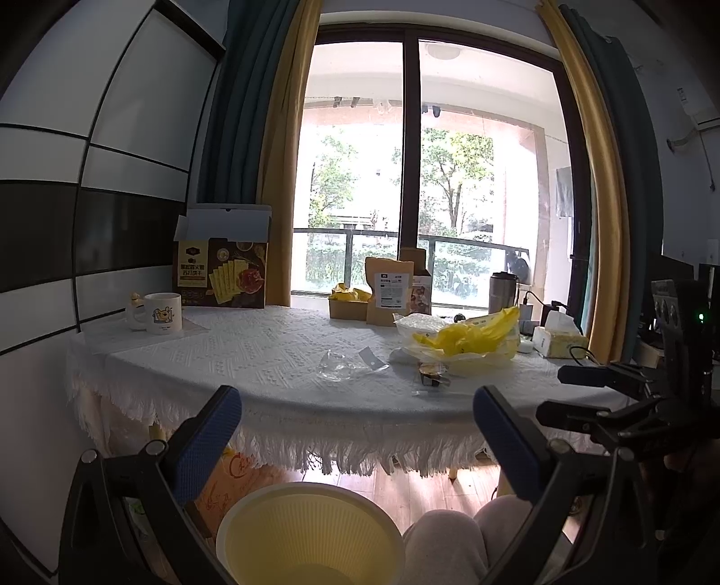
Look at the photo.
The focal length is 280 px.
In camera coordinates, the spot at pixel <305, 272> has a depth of 2652mm.
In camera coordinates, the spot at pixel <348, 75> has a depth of 1704mm.
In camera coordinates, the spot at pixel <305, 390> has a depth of 375mm.
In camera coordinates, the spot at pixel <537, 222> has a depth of 2054mm.
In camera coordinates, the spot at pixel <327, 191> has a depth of 2381mm.
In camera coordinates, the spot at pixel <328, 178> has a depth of 2334mm.
